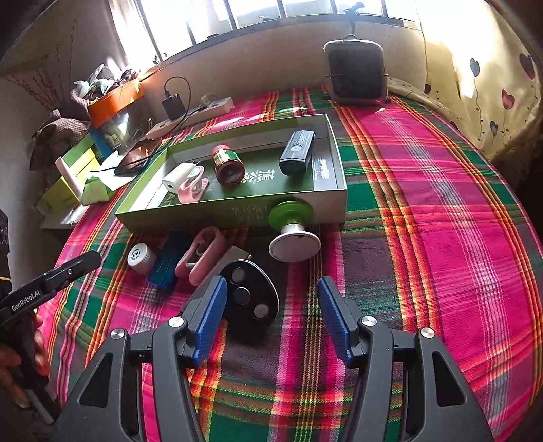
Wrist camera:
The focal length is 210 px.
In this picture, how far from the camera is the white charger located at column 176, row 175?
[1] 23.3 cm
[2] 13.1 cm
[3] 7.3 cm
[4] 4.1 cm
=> 1
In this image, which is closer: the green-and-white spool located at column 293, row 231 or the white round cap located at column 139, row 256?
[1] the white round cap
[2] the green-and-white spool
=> 2
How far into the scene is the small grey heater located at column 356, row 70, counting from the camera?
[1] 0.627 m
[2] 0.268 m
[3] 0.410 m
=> 2
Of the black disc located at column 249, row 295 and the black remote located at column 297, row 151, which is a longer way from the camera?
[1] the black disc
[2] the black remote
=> 2
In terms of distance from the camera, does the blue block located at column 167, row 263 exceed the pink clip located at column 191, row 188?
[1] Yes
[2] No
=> 2
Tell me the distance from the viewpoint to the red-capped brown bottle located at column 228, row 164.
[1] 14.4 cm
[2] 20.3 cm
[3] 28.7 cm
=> 2
